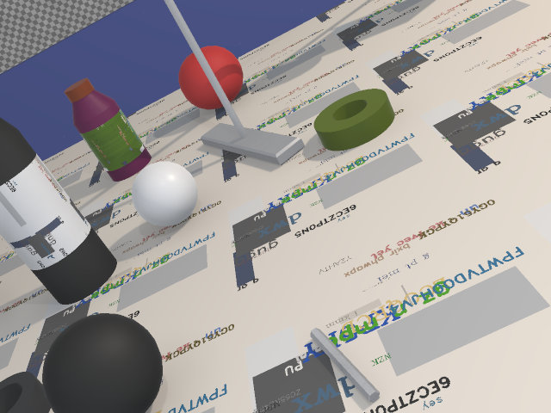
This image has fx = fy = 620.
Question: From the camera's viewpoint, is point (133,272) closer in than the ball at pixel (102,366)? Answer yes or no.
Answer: No

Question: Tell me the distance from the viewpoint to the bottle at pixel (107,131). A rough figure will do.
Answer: Around 27 in

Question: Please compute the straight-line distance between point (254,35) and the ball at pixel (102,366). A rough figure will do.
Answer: Around 35 in

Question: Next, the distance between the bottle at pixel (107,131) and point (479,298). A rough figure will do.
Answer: Around 19 in

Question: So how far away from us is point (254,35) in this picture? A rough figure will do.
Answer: Around 44 in

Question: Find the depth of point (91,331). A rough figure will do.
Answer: Around 13 in

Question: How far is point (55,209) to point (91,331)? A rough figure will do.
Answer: Around 7 in

